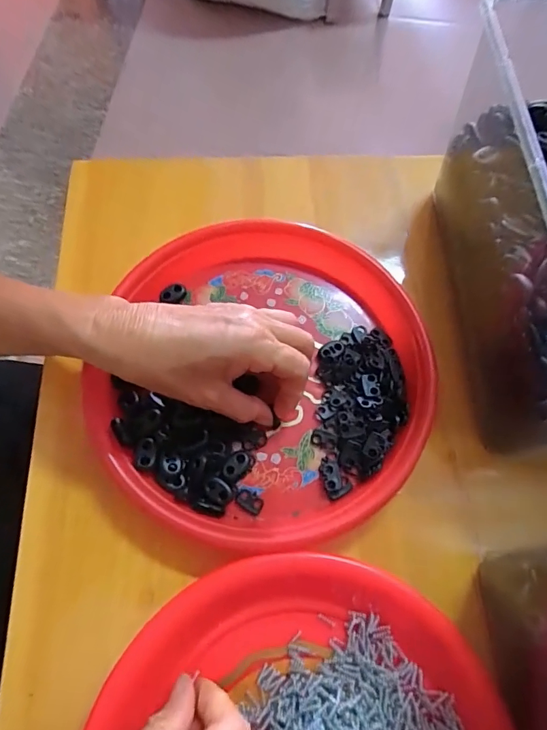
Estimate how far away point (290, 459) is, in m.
0.298
